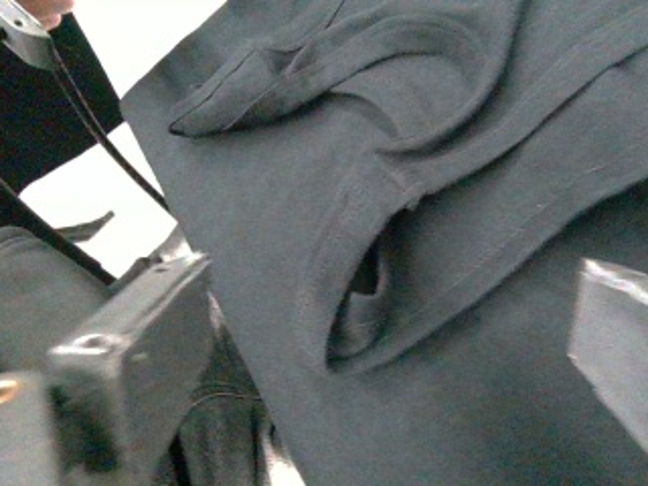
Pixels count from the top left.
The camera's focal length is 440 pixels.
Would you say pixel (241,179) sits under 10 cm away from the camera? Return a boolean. false
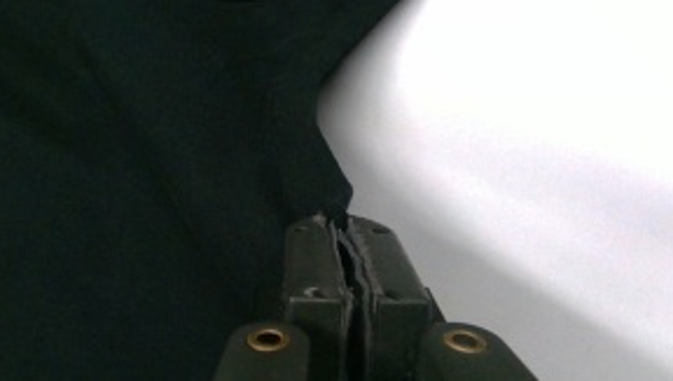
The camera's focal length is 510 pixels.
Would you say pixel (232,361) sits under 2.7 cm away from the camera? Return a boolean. false
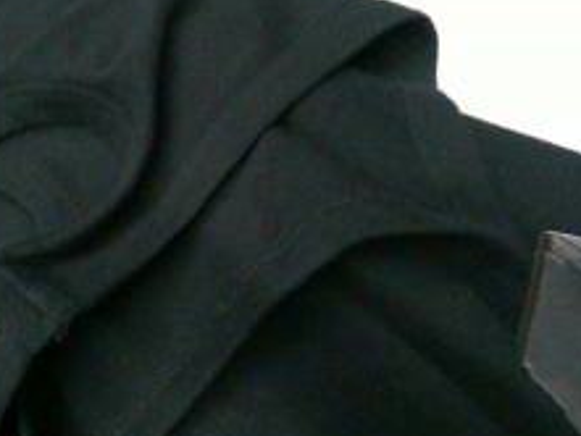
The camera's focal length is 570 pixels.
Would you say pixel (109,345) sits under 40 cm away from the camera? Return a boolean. true
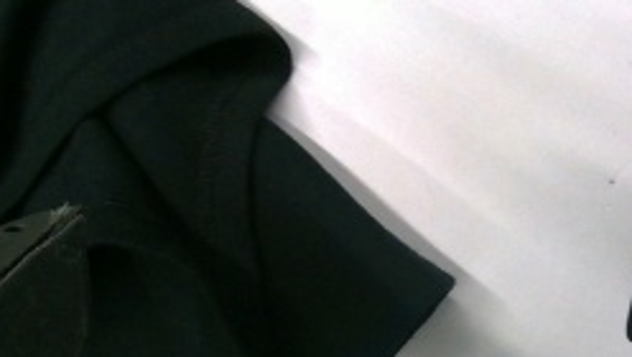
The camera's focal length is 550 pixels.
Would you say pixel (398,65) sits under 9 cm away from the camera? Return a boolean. false
